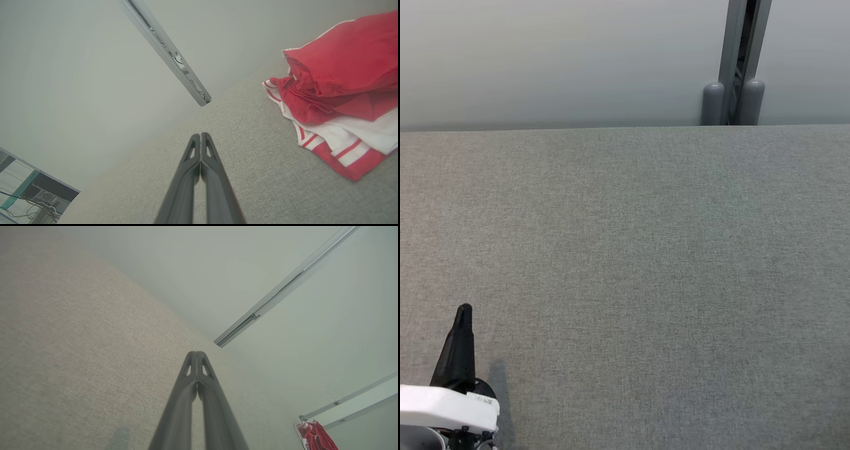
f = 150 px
Query: I'm trying to tell which is farther from the camera, pixel (322,419) or the garment at (315,437).
Result: pixel (322,419)
Query: Range to pixel (134,399)?
Result: 18.0 centimeters
Query: For this image, determine the depth of pixel (211,257).
Result: 59.6 centimeters
Query: Compared with pixel (55,434), is pixel (287,326) farther from the camera? Yes or no?
Result: yes
Query: Is pixel (31,391) at less than 25 centimeters from the camera? Yes or no?
Result: yes
Query: Estimate the true distance between the garment at (315,437) and pixel (322,419).
Result: 79.9 centimeters
Query: I want to know how far pixel (257,291) is from the camera.
Result: 67.2 centimeters
Query: Please determine how far apart pixel (134,399) and pixel (257,291) are.
Result: 65.0 centimeters
